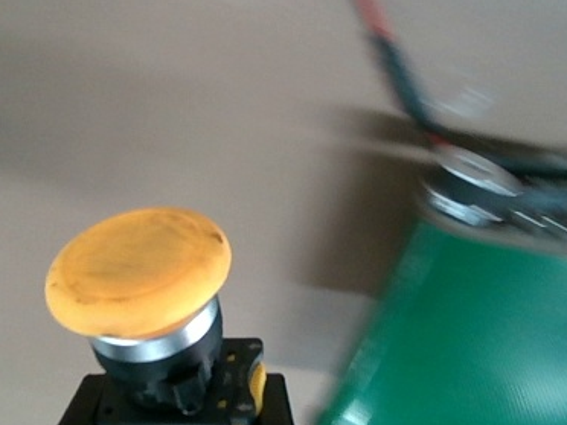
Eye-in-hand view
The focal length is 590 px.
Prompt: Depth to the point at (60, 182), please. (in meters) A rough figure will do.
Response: 0.29 m

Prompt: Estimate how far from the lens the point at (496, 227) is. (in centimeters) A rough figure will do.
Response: 26 cm

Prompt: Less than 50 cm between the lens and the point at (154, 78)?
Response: yep

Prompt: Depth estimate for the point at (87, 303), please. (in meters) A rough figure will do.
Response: 0.11 m

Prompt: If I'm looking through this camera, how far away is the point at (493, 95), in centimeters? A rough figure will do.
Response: 30 cm

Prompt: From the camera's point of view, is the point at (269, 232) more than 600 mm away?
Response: nope

